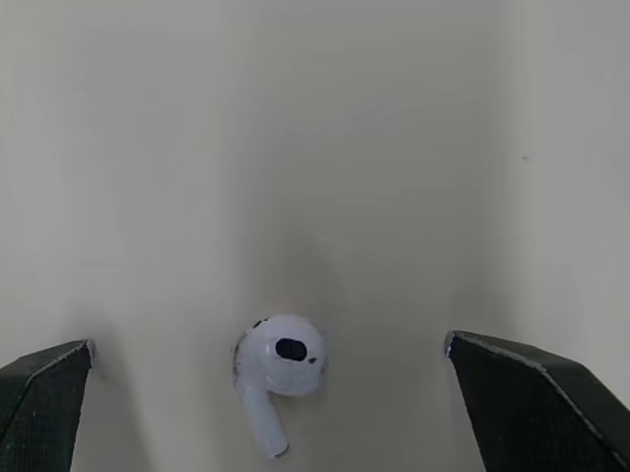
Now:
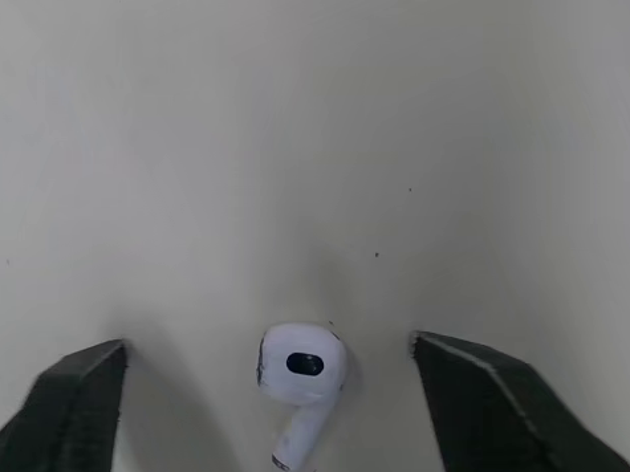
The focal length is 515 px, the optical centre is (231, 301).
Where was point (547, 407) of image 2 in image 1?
on the gripper
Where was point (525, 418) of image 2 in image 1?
on the gripper
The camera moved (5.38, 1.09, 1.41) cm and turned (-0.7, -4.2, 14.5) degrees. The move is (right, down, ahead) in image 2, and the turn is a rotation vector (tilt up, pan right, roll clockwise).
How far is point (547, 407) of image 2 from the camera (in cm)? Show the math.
Match in image 1: it moves with the camera, so can't triangulate
Estimated depth ≈ 6.8 cm
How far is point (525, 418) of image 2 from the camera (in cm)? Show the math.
Match in image 1: it moves with the camera, so can't triangulate
Estimated depth ≈ 6.6 cm
